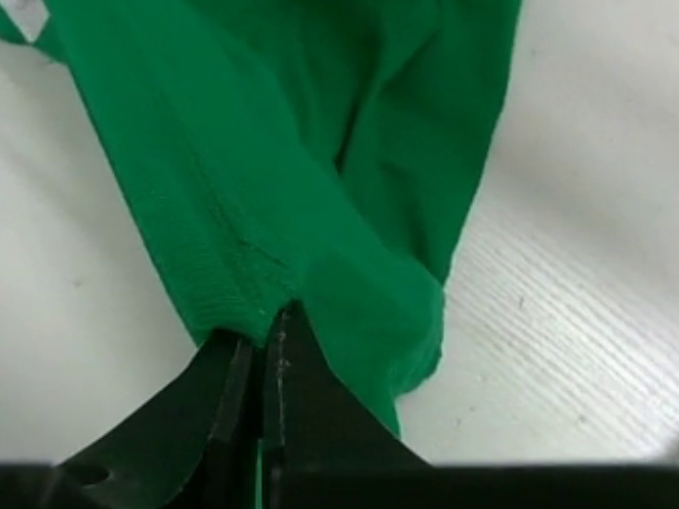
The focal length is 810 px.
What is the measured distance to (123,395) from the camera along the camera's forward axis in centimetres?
38.0

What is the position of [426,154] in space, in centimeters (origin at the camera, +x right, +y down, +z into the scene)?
(4.0, -4.7, 37.7)

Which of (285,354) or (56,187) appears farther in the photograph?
(56,187)

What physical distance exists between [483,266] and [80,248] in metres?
0.195

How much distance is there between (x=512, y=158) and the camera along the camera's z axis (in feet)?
1.269

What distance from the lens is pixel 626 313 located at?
37.0 centimetres

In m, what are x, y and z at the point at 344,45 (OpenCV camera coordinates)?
(0.002, -0.100, 0.383)

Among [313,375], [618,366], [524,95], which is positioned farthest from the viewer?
[524,95]

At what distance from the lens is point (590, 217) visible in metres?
0.379

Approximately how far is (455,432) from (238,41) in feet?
0.679

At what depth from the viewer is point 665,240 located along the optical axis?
1.229 feet

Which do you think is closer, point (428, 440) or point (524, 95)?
point (428, 440)

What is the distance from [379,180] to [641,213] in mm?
121

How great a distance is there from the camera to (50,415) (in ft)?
1.251

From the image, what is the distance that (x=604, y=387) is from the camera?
36.5cm

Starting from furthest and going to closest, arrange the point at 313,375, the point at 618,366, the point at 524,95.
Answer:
the point at 524,95, the point at 618,366, the point at 313,375

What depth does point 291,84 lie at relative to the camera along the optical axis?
0.379m

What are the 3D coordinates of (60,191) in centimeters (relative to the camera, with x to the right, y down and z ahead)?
(-14.1, -3.2, 40.1)

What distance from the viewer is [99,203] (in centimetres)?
39.9

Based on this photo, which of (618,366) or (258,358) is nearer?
(258,358)

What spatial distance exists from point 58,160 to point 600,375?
281 mm

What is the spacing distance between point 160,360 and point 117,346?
2.3 cm

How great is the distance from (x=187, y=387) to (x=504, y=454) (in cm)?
28.5
